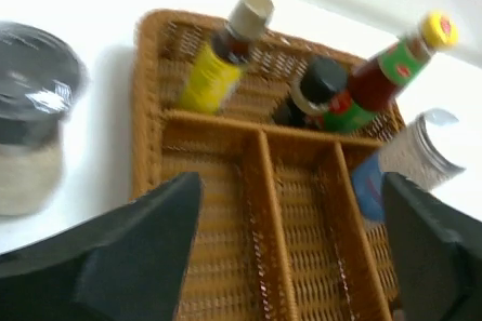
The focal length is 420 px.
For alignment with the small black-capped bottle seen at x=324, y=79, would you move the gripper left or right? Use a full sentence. In this image, the small black-capped bottle seen at x=324, y=79 sits on the gripper's right.
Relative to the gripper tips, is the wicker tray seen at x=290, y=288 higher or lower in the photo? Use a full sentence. In the photo, the wicker tray seen at x=290, y=288 appears lower than the gripper tips.
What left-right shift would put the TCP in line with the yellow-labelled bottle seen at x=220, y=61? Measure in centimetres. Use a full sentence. Lining my fingers up with the yellow-labelled bottle seen at x=220, y=61 takes a sideways move of 6 cm to the left.
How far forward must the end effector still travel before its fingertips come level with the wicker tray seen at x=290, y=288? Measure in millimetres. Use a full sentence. Along the tool axis, the wicker tray seen at x=290, y=288 sits beyond the tool tip by 26 mm.
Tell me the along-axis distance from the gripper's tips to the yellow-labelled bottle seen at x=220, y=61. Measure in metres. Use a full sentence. Along the gripper's pointing direction, the yellow-labelled bottle seen at x=220, y=61 lies ahead of the fingertips by 0.17 m.
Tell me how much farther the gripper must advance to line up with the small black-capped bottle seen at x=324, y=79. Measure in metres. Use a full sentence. For the fingertips to be even with the small black-capped bottle seen at x=324, y=79, the arm must advance 0.19 m.
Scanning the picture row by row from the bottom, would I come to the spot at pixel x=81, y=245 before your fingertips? Yes.
